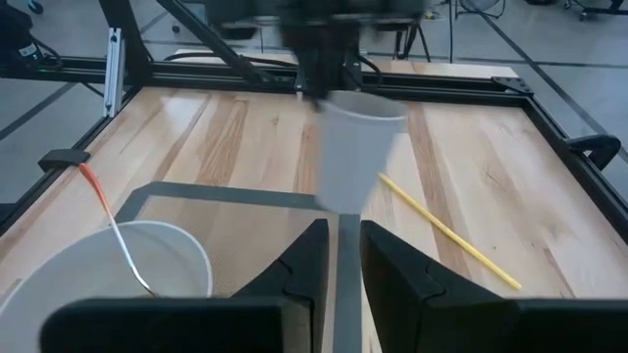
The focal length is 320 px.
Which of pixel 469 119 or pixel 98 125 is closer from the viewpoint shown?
pixel 98 125

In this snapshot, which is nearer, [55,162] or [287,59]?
[55,162]

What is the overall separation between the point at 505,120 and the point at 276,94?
1.398 ft

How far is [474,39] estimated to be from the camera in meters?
3.31

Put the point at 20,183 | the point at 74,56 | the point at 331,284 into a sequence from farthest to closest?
the point at 74,56
the point at 20,183
the point at 331,284

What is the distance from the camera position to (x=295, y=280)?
0.209 ft

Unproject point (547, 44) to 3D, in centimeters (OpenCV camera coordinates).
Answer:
(241.2, -137.5, 323.3)

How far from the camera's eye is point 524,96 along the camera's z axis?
0.59 meters

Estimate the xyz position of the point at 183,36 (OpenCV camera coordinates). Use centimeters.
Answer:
(-121.8, -131.3, 292.9)

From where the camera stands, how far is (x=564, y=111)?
2.30 m

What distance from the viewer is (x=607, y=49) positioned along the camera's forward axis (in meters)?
3.14

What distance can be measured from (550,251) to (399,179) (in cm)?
19.3

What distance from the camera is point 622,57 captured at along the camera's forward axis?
3.00 m

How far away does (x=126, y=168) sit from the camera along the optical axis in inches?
17.78

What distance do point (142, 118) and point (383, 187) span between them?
1.394 feet

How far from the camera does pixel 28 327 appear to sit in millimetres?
245

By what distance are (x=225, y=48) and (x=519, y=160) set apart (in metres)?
0.53
